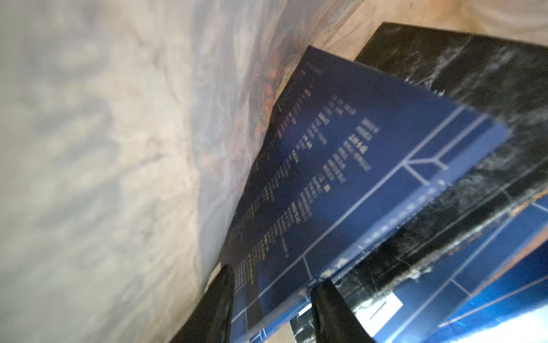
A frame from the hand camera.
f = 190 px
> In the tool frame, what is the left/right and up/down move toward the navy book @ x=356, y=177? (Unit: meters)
The gripper should go 0.034 meters right and 0.049 meters up.
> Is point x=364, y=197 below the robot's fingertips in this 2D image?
No.
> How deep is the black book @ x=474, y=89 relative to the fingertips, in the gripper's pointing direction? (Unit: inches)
Looks like 2.0 inches.
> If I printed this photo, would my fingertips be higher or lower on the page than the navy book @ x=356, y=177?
The fingertips are lower in the photo.
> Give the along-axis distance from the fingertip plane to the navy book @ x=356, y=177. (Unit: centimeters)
About 0.7 centimeters.
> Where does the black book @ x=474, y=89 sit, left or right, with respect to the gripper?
I'd say right.
